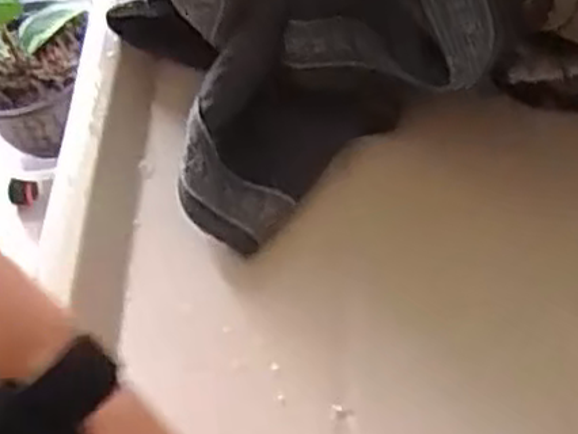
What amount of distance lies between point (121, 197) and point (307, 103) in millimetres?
170

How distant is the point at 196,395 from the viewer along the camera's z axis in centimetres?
44.9

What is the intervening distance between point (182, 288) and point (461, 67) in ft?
0.58

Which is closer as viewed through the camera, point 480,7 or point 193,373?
point 480,7

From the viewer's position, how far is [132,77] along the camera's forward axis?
0.57m

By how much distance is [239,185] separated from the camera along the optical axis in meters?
0.48

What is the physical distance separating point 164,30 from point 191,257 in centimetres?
14.3

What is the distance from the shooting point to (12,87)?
1517mm

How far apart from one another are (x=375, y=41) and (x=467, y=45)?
0.237 feet

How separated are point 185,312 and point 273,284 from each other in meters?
0.04

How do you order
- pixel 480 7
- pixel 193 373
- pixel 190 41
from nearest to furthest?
pixel 480 7 → pixel 193 373 → pixel 190 41

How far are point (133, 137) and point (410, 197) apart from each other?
0.624ft

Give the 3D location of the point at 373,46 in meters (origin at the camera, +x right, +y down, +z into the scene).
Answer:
(0.043, -0.086, 0.472)

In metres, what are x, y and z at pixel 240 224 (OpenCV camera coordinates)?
(-0.024, 0.003, 0.474)

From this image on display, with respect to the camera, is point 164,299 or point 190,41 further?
point 190,41

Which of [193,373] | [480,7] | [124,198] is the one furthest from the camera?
[124,198]

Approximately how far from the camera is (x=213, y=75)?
47.1 centimetres

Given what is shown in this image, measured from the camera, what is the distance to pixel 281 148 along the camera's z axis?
484 mm

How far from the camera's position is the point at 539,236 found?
1.589ft

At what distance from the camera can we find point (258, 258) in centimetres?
47.5

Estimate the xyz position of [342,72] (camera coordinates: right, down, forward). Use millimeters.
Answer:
(28, -75, 483)

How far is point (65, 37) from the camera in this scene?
5.129ft
